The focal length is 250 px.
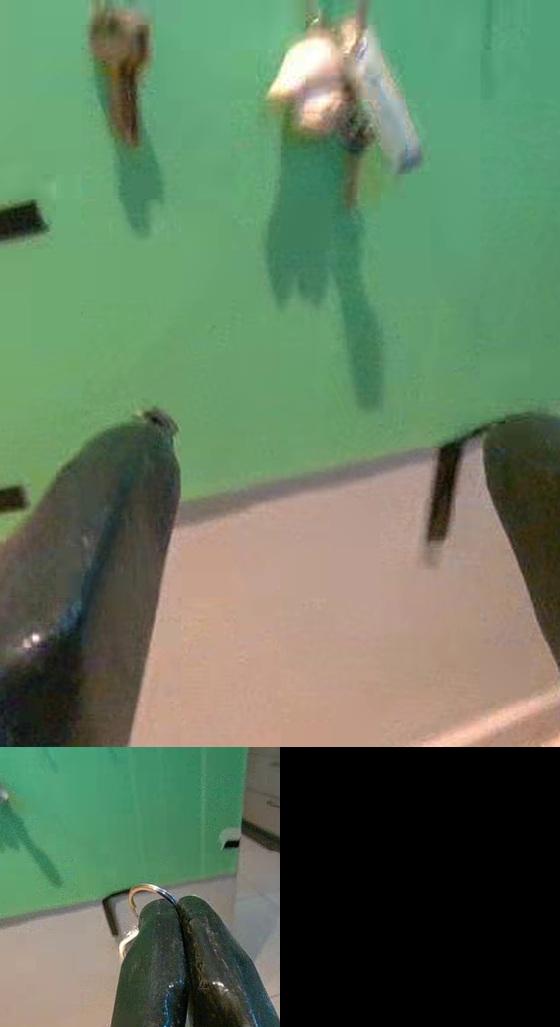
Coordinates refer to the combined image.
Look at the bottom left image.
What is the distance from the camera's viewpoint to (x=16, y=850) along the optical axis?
415 millimetres

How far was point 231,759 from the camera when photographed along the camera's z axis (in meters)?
0.398

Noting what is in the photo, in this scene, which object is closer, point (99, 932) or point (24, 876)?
point (24, 876)

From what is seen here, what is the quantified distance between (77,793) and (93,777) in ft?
0.111

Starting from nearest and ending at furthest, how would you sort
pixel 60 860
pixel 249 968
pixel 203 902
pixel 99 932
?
pixel 249 968 < pixel 203 902 < pixel 60 860 < pixel 99 932

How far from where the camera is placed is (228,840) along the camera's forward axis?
473 mm

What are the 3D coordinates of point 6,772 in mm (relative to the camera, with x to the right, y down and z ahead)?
(-182, -157, 357)

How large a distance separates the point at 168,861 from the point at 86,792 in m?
0.185

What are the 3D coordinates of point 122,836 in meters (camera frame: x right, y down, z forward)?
(-0.029, -0.086, 0.432)

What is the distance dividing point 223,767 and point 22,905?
417mm

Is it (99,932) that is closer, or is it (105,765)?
(105,765)

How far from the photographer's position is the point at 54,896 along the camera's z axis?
1.533 ft

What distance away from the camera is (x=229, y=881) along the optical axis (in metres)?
0.524

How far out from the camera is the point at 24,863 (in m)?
0.427

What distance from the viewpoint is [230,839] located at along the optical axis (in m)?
0.473

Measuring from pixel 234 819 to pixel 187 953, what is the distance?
441 mm

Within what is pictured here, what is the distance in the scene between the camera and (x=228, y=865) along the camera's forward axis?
0.503 meters
